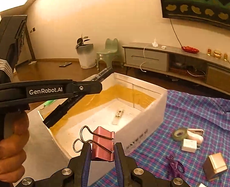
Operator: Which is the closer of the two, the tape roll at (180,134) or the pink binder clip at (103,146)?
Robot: The pink binder clip.
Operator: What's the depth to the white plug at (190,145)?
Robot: About 294 mm.
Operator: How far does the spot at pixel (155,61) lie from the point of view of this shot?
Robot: About 1557 mm.
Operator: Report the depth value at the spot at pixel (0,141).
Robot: About 97 mm.
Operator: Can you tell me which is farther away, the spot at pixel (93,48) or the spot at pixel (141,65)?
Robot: The spot at pixel (93,48).
